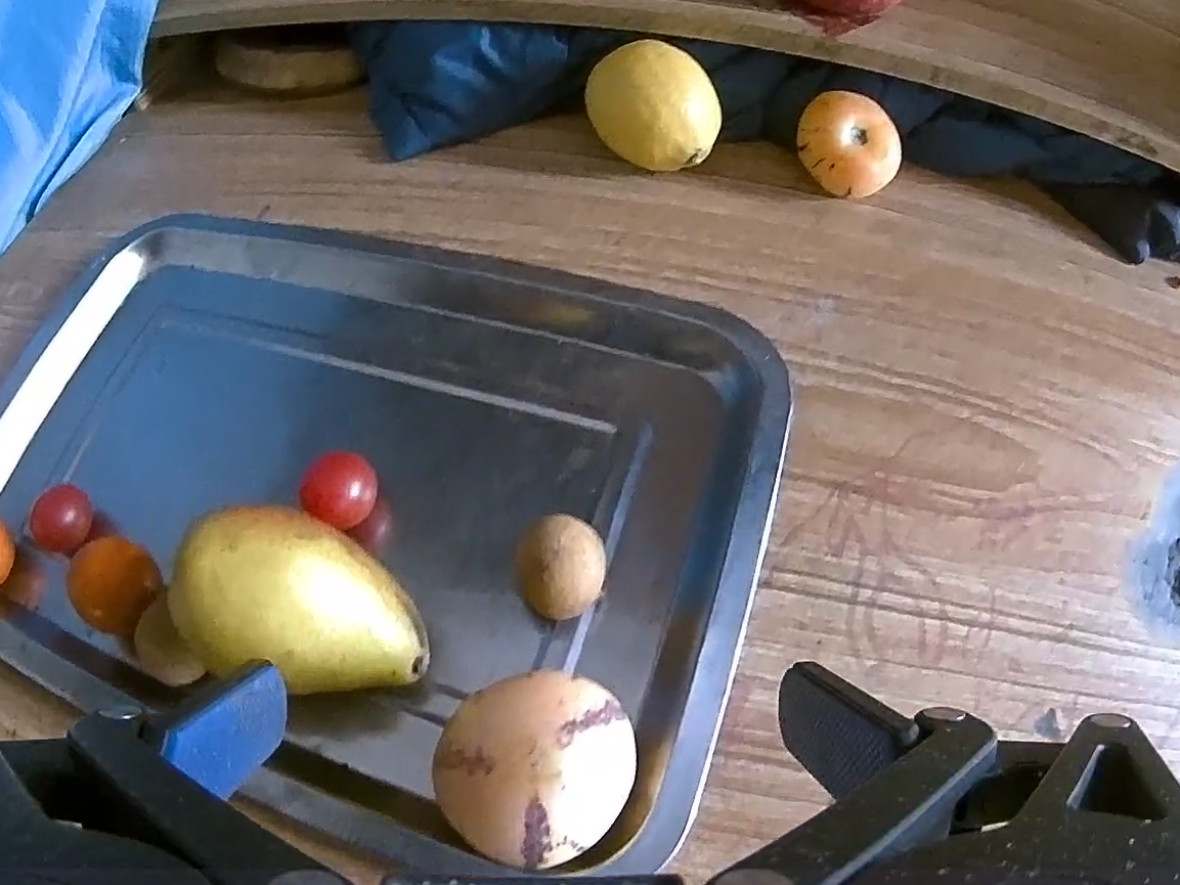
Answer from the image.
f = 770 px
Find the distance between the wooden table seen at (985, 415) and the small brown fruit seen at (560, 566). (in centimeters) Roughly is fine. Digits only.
17
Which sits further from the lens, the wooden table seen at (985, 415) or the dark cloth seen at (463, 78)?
dark cloth
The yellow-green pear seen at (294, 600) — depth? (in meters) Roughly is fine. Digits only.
0.18
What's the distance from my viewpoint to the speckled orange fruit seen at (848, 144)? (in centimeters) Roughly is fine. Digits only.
28
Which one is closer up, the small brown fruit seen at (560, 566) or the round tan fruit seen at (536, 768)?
round tan fruit
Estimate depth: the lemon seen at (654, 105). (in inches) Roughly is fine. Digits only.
11
